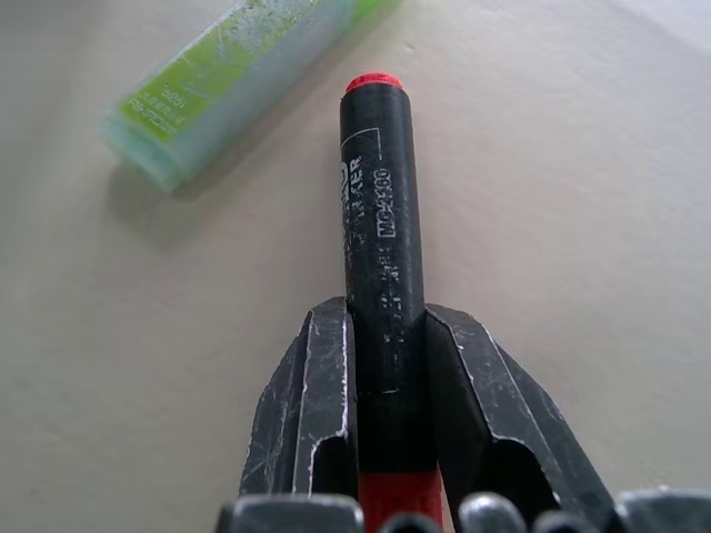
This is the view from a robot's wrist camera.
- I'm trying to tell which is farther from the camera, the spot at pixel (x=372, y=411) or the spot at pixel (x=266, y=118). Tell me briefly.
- That's the spot at pixel (x=266, y=118).
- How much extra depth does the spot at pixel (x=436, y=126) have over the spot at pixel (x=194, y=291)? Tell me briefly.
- The spot at pixel (x=436, y=126) is 0.9 inches farther back.
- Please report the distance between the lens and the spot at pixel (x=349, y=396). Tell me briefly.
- Estimated at 2.5 inches.
